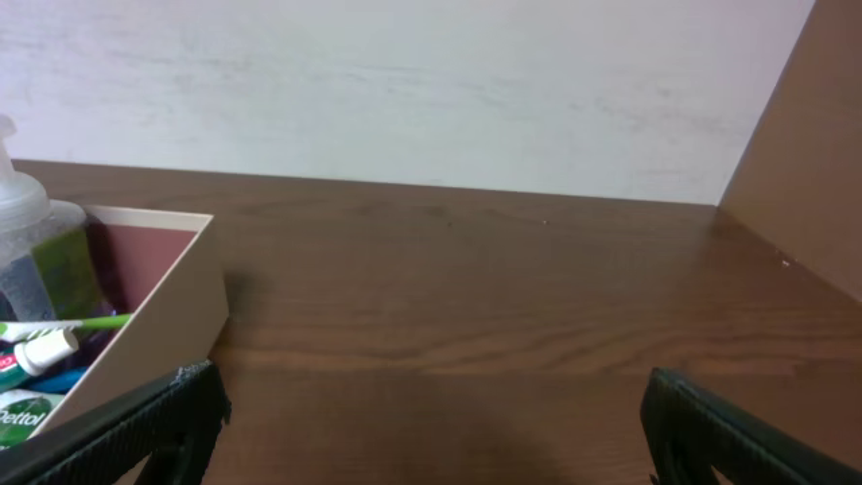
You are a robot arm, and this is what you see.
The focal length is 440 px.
Horizontal and vertical move so the jaws point at the toothpaste tube at (28,406)? Reply in plain English.
The end effector points straight at the toothpaste tube at (28,406) after shifting 215 millimetres to the left and 107 millimetres down.

To get my fingers lined up with the white bottle, which way and how far do I move sideways? Reply in plain English.
The TCP must translate sideways to align with the white bottle, by 226 millimetres to the left.

Estimate how much forward motion is left before the fingertips draw even with the white bottle. Reply in plain English.
Moving straight along its axis, the tool tip reaches the level of the white bottle after 149 millimetres.

